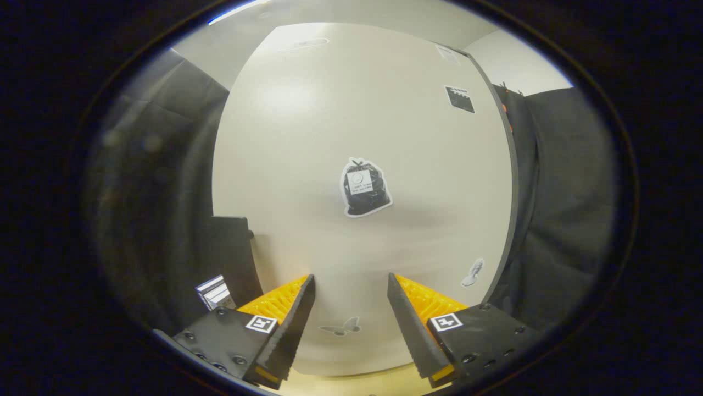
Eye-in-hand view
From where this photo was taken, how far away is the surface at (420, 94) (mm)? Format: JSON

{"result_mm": 144}

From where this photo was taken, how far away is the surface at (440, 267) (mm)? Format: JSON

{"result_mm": 158}

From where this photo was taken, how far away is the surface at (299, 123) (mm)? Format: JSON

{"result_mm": 131}

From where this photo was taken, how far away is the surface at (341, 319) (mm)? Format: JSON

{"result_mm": 153}

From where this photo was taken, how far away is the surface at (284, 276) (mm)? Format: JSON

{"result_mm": 141}

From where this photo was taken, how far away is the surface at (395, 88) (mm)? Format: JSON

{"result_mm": 139}

